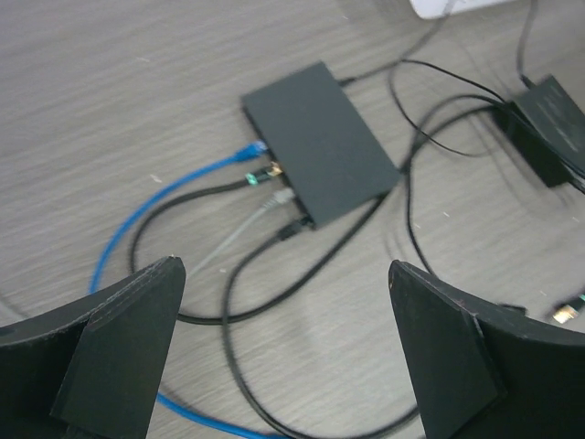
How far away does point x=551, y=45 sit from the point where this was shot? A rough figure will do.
Roughly 44 centimeters from the viewpoint.

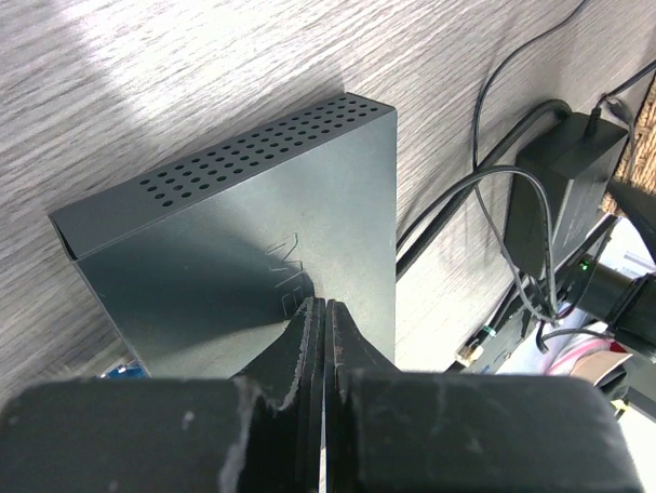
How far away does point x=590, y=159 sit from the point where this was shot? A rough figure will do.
Roughly 25 centimeters from the viewpoint.

